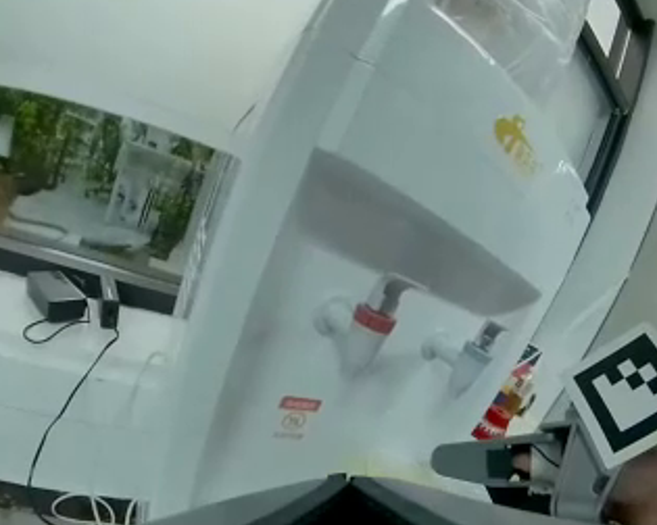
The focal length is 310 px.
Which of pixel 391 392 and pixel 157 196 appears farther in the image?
pixel 157 196

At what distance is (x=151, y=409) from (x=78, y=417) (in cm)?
12.3

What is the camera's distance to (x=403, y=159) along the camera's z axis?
0.551 ft

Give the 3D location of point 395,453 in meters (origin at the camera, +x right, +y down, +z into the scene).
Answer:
(0.067, 0.191, 0.274)

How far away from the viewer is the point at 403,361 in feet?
0.819

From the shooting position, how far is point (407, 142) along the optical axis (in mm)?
166

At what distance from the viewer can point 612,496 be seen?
99 millimetres

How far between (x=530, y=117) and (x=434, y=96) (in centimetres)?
8.7

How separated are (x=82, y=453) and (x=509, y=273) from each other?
67.7 centimetres

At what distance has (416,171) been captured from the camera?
0.173 metres

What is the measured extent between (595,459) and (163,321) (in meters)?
0.734

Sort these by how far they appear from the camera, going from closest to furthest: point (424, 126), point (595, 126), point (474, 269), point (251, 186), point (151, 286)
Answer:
point (251, 186) < point (424, 126) < point (474, 269) < point (151, 286) < point (595, 126)

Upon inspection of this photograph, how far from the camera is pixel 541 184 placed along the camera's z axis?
21.3 cm

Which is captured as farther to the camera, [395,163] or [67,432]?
[67,432]

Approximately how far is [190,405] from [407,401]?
19.1 cm

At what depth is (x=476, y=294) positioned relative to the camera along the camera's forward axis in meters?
0.242

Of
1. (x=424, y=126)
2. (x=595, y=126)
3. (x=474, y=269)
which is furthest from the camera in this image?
(x=595, y=126)

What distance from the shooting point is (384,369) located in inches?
9.67

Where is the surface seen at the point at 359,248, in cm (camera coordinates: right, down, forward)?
(1.9, -0.9, 19.6)

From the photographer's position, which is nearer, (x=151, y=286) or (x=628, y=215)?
(x=151, y=286)

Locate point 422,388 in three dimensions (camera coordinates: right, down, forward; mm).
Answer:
(87, 114, 265)

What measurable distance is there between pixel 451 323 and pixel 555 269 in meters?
0.117

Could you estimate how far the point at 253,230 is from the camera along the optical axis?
15.2 centimetres
